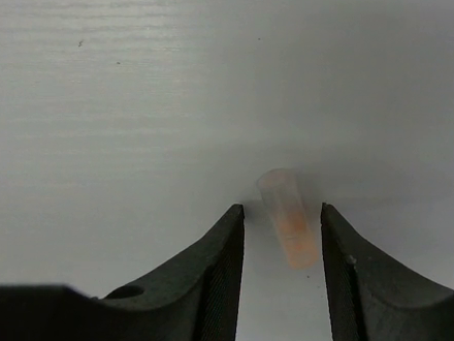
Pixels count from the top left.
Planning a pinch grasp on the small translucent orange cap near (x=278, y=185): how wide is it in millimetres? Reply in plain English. A gripper closing on the small translucent orange cap near (x=278, y=185) needs an opening of about 13 millimetres.
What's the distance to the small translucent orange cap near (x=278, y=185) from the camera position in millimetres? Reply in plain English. The camera depth at the small translucent orange cap near (x=278, y=185) is 145 millimetres.
